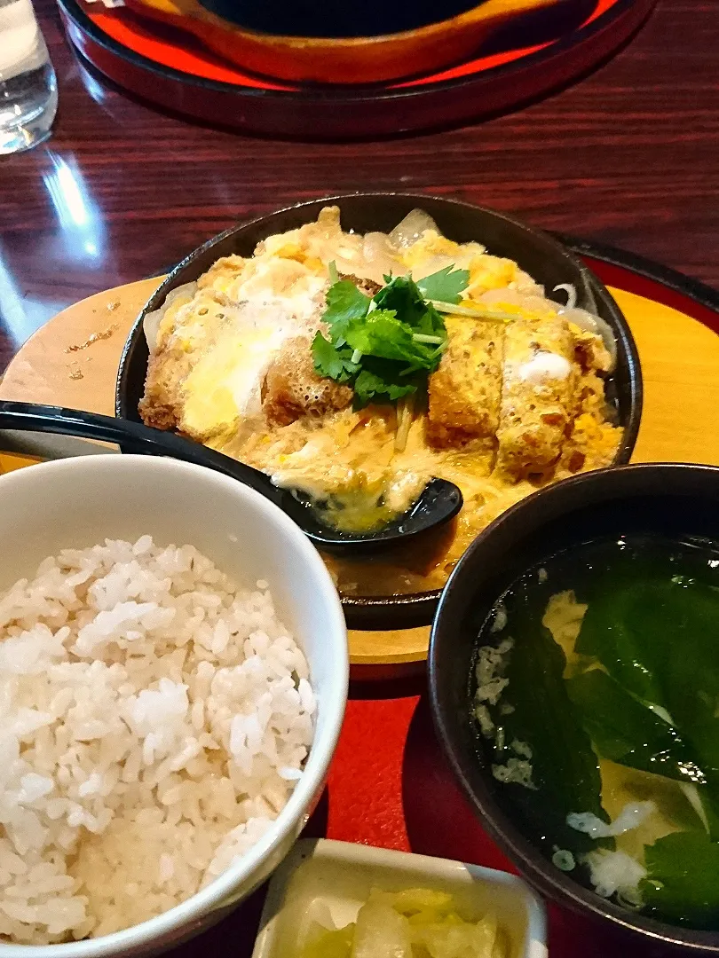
**Question:** Camera distance of the black cast iron skillet located at column 460, row 231? Report lengths in centimeters.
**Answer:** approximately 49.4 centimeters

**Question:** Range to the fresh herb garnish located at column 385, row 333? Report lengths in centimeters.
**Answer:** approximately 43.0 centimeters

**Question:** Estimate depth: the fried cutlet slice located at column 535, row 395. Report lengths in centimeters.
**Answer:** approximately 42.8 centimeters

**Question:** How far back is the point at column 374, row 123 relative to the point at column 593, row 437, as seen by the camera? Report lengths in centimeters.
**Answer:** approximately 15.1 centimeters

**Question:** How far from the camera would you say the point at column 558, row 504 is? Report lengths in centimeters.
**Answer:** approximately 36.6 centimeters

